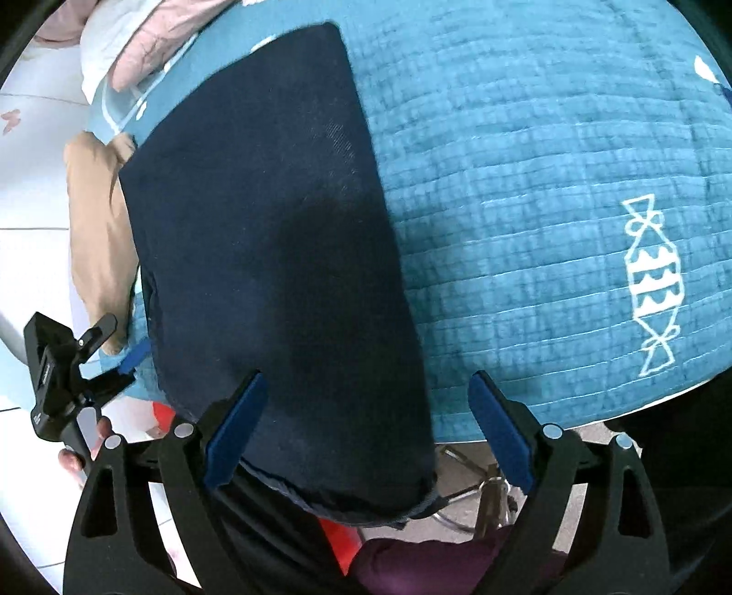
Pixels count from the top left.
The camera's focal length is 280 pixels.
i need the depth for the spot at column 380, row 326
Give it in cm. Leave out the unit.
13.8
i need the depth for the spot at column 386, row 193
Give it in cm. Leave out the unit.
13.3
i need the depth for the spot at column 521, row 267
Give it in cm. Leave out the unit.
11.0
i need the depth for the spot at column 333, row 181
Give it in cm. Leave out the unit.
14.0
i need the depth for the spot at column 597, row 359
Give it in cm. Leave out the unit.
9.6
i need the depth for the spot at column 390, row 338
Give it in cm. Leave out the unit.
13.6
